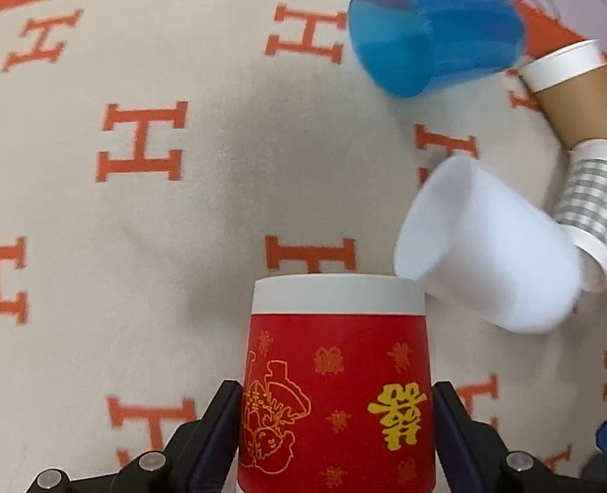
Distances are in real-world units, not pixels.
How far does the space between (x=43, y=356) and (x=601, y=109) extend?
377 mm

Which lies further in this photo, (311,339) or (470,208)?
(470,208)

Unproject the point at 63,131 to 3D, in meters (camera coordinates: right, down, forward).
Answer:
(-0.135, -0.067, 0.172)

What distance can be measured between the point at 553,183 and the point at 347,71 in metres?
0.169

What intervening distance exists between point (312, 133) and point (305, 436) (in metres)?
0.159

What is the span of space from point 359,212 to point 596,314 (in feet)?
0.703

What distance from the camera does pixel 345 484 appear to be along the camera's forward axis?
7.4 cm

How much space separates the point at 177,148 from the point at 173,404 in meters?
0.128

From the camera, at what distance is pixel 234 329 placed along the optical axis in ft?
0.576

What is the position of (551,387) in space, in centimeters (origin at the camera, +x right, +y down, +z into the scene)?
(17.4, 9.6, 20.7)

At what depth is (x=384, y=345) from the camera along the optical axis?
0.087 metres

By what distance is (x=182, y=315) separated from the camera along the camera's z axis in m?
0.172

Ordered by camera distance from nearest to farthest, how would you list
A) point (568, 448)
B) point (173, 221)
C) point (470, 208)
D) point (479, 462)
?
point (479, 462), point (470, 208), point (173, 221), point (568, 448)

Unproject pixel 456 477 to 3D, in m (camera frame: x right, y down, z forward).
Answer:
(0.038, 0.057, 0.075)

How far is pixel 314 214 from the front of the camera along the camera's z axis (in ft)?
0.631

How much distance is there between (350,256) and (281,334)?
106mm

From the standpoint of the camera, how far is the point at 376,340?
0.087 meters

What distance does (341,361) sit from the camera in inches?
3.33

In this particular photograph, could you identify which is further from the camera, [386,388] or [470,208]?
[470,208]

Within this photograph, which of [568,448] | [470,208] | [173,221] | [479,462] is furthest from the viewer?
[568,448]

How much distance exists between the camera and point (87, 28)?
0.183 metres

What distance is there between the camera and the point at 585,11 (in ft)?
1.009
